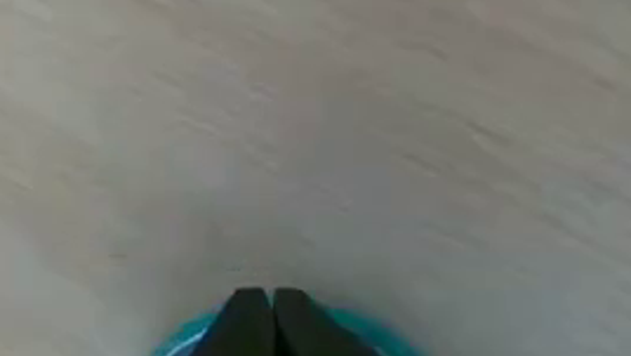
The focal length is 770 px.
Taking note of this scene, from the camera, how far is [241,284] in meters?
0.134

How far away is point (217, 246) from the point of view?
13.2 cm

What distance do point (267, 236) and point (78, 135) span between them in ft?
0.119

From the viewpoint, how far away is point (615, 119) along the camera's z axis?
0.397 ft

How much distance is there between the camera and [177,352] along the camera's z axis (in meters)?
0.140

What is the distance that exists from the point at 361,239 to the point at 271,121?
0.025m

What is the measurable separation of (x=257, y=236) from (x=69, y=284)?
3.7 cm

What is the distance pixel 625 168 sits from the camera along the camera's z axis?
0.124m

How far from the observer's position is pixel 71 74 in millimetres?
121

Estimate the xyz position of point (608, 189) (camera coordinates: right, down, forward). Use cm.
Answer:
(4.4, 0.2, 12.5)

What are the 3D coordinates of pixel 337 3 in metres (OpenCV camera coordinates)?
(0.003, -0.026, 0.116)

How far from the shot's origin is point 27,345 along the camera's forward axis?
14.2 centimetres

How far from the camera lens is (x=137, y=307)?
0.450ft
